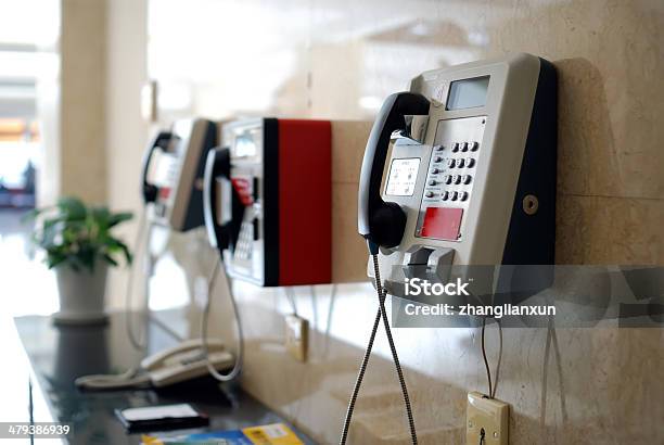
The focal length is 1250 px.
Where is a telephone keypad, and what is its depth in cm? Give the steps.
Pixel: (450, 177)
Opposite edges: (435, 238), (467, 117)
Apparent span = √((467 − 435)² + (238 − 117)²) = 125 px
Actual span ≈ 17.6 cm
Distance from the camera = focal length × actual span ÷ apparent span = 1250 × 17.6 ÷ 125 = 176.0 cm
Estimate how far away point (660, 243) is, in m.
1.638
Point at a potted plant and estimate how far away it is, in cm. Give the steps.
Pixel: (79, 254)
Opposite edges: (74, 198), (87, 322)
Apparent span = √((87 − 74)² + (322 − 198)²) = 125 px
Actual span ≈ 33.3 cm
Distance from the camera = focal length × actual span ÷ apparent span = 1250 × 33.3 ÷ 125 = 333.0 cm
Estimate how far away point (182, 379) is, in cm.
261.1
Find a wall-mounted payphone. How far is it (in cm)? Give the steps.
Pixel: (462, 169)
Opposite edges: (386, 287), (538, 59)
Apparent span = √((538 − 386)² + (287 − 59)²) = 274 px
Actual span ≈ 38.3 cm
Distance from the camera = focal length × actual span ÷ apparent span = 1250 × 38.3 ÷ 274 = 174.7 cm
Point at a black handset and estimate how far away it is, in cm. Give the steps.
Pixel: (371, 174)
Opposite edges: (371, 252), (397, 92)
Apparent span = √((397 − 371)² + (252 − 92)²) = 162 px
Actual span ≈ 23.3 cm
Distance from the camera = focal length × actual span ÷ apparent span = 1250 × 23.3 ÷ 162 = 179.8 cm
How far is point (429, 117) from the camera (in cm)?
181.6
